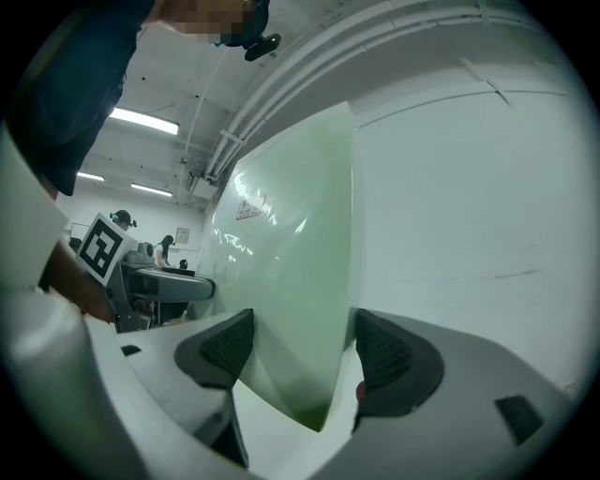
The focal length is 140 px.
For this image, determine the depth of the surface at (395, 127).
=> 672 millimeters.
What is the true 3D distance from the surface at (181, 156) to the surface at (395, 127)?
=> 3554 millimeters.
quick check: the surface at (412, 184) or the surface at (211, 124) closer to cam?
=> The surface at (412, 184).
How far do you reckon the surface at (404, 269) is from the surface at (272, 133)?
=> 2387 millimeters.
